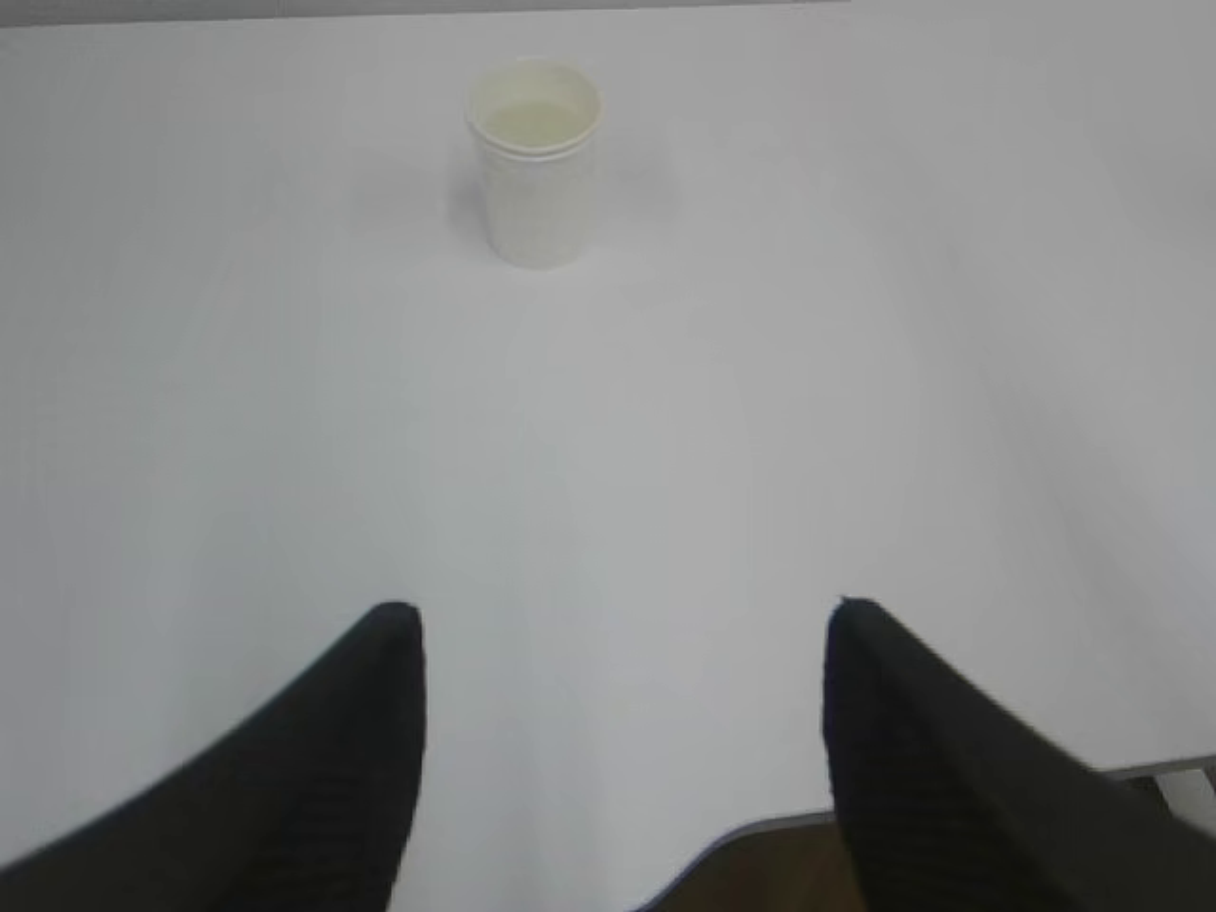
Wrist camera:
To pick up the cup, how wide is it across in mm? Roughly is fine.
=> It's about 53 millimetres across.
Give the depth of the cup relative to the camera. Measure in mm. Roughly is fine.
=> The cup sits about 441 millimetres away.
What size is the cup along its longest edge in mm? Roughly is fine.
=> 105 millimetres end to end.
